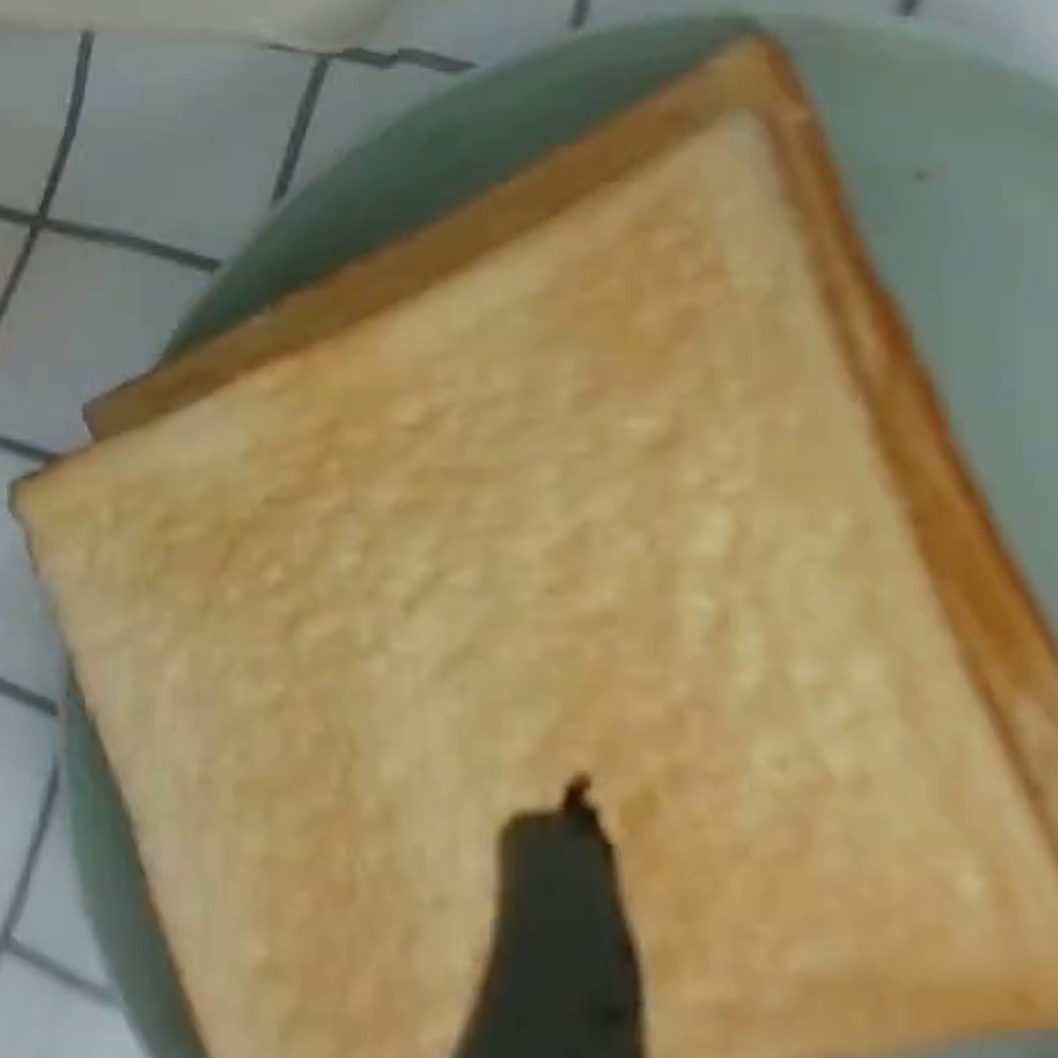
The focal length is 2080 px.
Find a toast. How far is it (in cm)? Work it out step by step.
Position in the image: (500, 555)
Edges: (137, 834), (923, 531)
Span in the image = sqrt((923 - 137)^2 + (834 - 531)^2) = 842 px
Real span: about 10.8 cm
Depth = focal length * real span / span in the image = 2080 * 10.8 / 842 = 26.7 cm
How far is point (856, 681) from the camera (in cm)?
23.5
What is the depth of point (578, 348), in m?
0.246
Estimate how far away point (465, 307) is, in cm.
25.3
